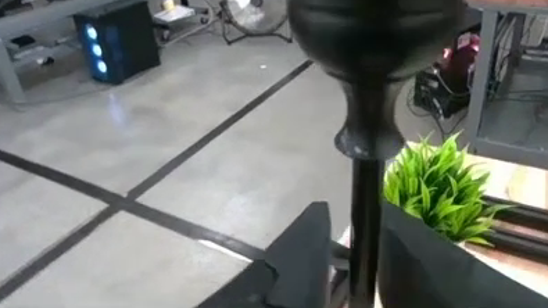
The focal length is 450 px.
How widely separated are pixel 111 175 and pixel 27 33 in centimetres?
158.5

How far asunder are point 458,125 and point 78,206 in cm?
192.2

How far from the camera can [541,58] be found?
260.6 centimetres

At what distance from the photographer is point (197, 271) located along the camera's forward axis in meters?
1.709

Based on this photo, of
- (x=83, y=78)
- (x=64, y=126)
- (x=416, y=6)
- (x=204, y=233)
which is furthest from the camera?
(x=83, y=78)

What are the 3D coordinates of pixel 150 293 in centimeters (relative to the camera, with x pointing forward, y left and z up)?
(162.9, 43.1, -49.1)

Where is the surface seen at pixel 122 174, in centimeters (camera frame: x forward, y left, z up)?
(231.8, 75.0, -10.0)

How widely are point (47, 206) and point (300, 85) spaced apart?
1720mm

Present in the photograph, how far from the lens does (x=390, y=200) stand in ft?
1.382

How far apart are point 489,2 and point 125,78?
102.10 inches

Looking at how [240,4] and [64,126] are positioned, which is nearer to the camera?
[64,126]

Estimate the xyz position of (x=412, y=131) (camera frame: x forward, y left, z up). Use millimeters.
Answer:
(2377, -752, 124)

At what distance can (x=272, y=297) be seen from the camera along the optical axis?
2.45 inches

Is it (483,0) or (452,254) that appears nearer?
(452,254)

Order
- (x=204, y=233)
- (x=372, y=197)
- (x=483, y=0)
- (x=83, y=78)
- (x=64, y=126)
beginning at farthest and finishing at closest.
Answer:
(x=83, y=78) → (x=64, y=126) → (x=204, y=233) → (x=483, y=0) → (x=372, y=197)

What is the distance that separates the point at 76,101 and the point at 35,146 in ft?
1.972

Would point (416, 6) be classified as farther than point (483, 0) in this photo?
No

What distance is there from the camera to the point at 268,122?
2695 mm

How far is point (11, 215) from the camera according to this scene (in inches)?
82.18

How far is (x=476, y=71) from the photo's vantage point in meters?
1.664

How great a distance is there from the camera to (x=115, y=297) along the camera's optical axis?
162.2 cm

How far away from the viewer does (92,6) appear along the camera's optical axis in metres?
3.234

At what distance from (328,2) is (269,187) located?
6.791 feet
